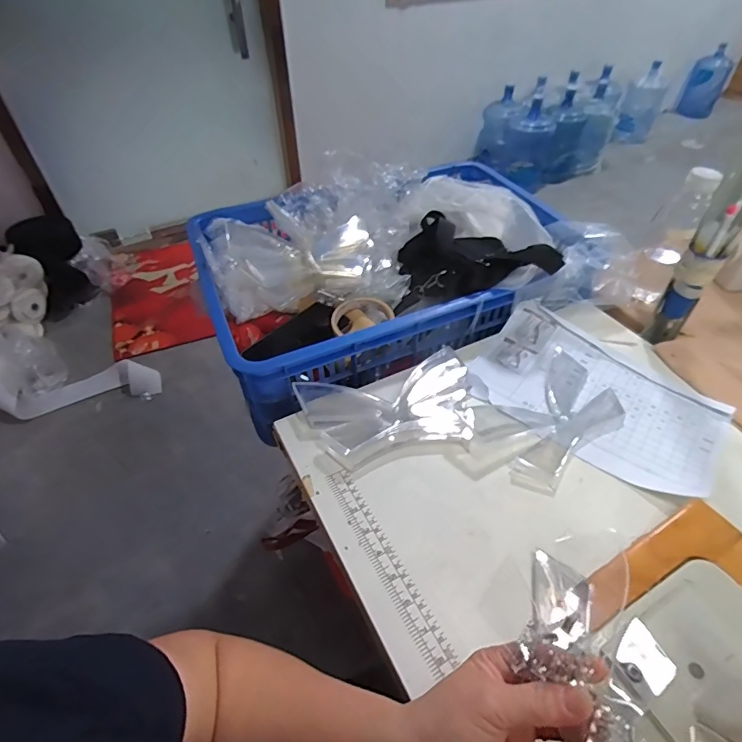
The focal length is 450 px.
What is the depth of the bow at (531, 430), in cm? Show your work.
Endpoints: (475, 419), (624, 419)
True span: about 17.8 cm
Span in pixels = 624 - 475 = 149 px
Distance from the camera = focal length * true span / span in pixels = 450 * 17.8 / 149 = 53.8 cm
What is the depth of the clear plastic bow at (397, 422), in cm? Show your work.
Endpoints: (306, 423), (468, 386)
True span: about 20.2 cm
Span in pixels = sqrt((468 - 306)^2 + (423 - 386)^2) = 166 px
Distance from the camera = focal length * true span / span in pixels = 450 * 20.2 / 166 = 54.8 cm
